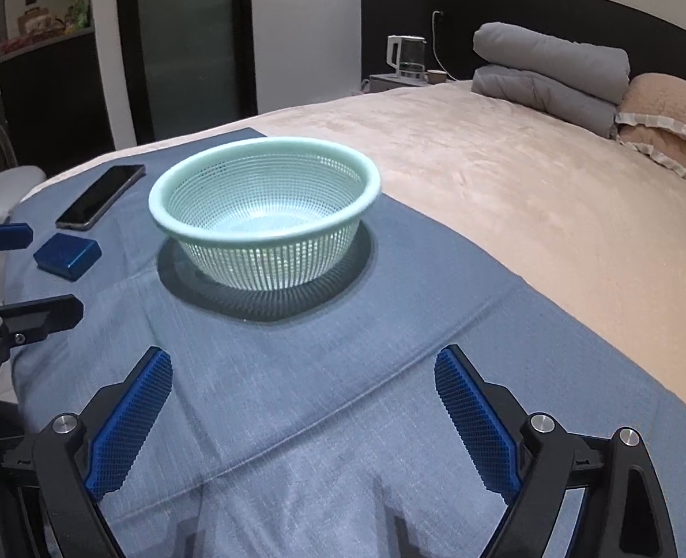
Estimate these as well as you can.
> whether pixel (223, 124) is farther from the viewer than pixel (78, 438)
yes
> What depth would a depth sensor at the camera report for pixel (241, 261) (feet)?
0.8 ft
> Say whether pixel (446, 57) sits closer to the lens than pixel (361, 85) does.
yes
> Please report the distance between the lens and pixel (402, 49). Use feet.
4.9 ft
